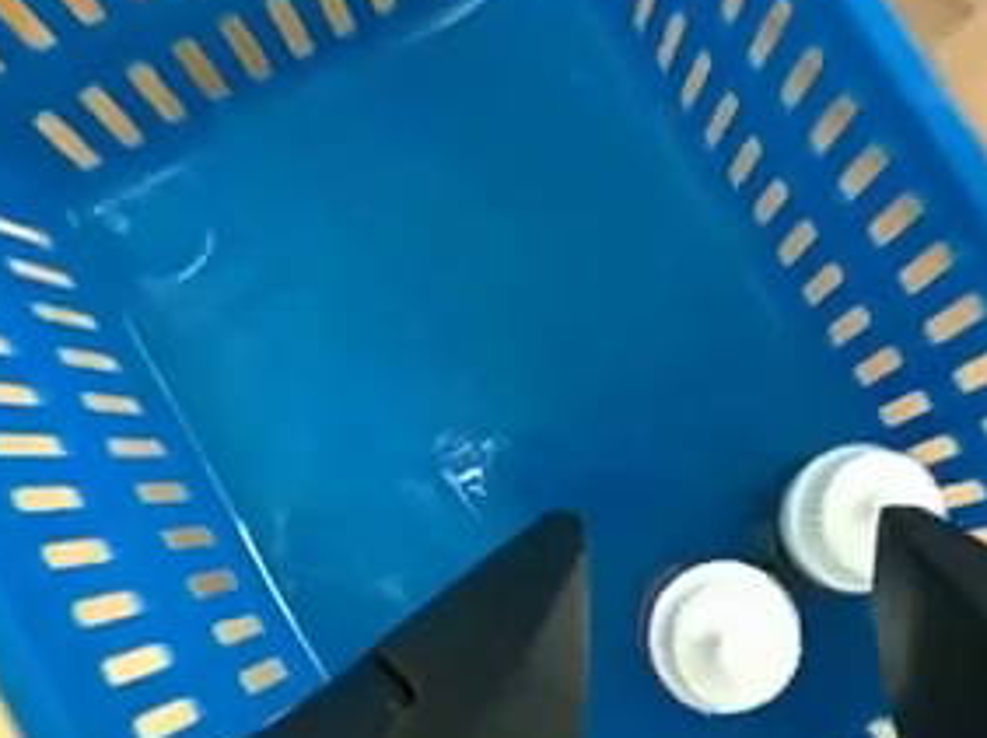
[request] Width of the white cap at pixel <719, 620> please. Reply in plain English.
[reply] 1.7 cm
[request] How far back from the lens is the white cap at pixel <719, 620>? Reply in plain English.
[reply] The depth is 12.6 cm.
